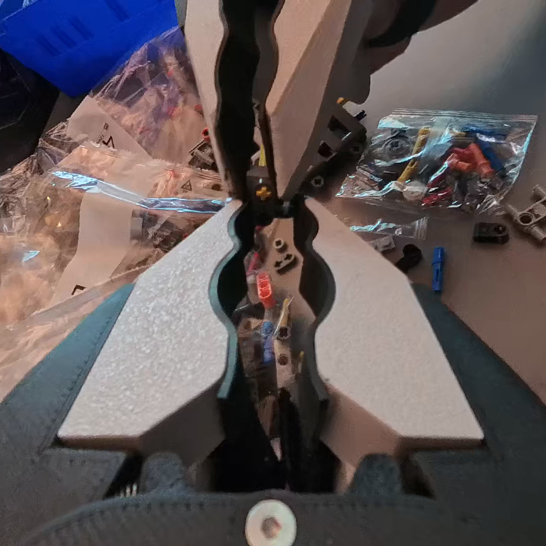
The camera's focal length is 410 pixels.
1. Between the surface at column 330, row 98 and the surface at column 361, row 217, which is at greater depth?
the surface at column 361, row 217
2. Need depth of the surface at column 542, row 268 from the camera.
around 18.9 cm
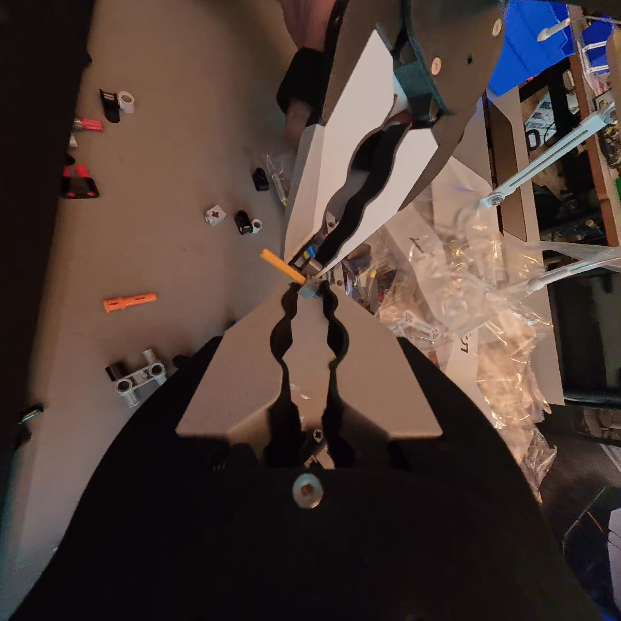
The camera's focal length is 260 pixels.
3. Between the surface at column 529, row 224 and the surface at column 215, row 161, which is at greater depth?
the surface at column 529, row 224
4. Need depth of the surface at column 135, row 52 from the camera.
around 16.7 cm
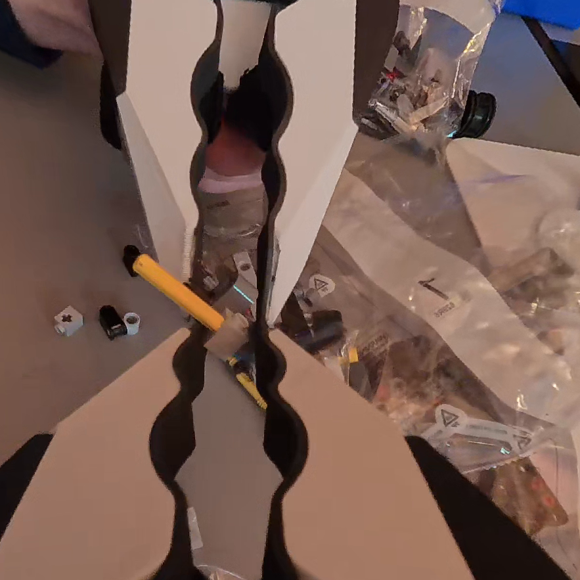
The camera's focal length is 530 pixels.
5. Between the surface at column 21, row 274 and the surface at column 269, row 319, which is at greater depth?
the surface at column 21, row 274
6. Need depth of the surface at column 219, row 204 from the camera.
around 30.9 cm
